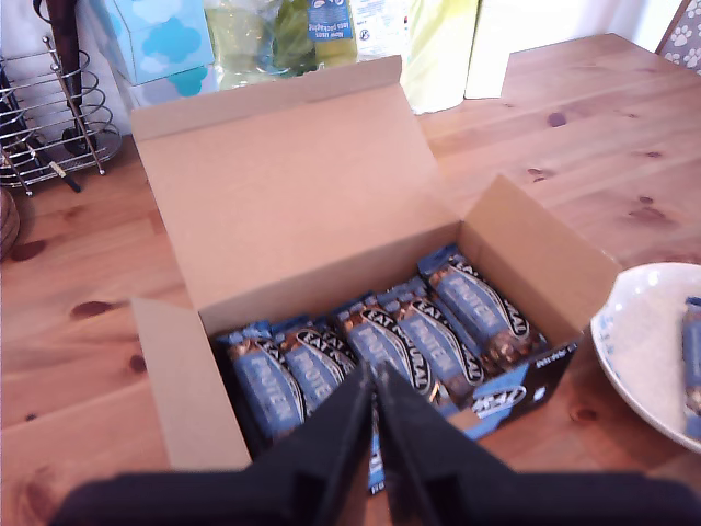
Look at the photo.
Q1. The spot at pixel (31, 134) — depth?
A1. 22.8 inches

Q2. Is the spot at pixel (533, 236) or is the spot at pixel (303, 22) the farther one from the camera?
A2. The spot at pixel (303, 22)

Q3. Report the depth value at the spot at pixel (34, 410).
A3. 15.6 inches

